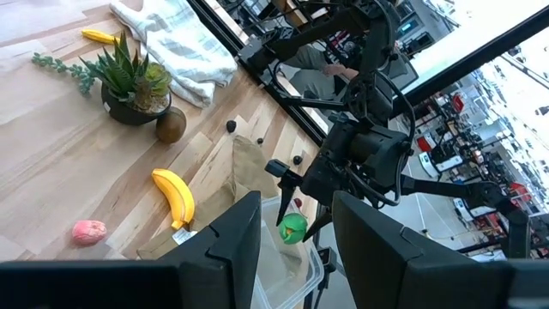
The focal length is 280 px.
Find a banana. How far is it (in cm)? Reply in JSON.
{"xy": [170, 184], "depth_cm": 42.6}
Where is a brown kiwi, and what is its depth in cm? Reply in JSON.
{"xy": [170, 123], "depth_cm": 46.3}
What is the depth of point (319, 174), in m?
0.45
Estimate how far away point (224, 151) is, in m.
0.59
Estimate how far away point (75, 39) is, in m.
0.46
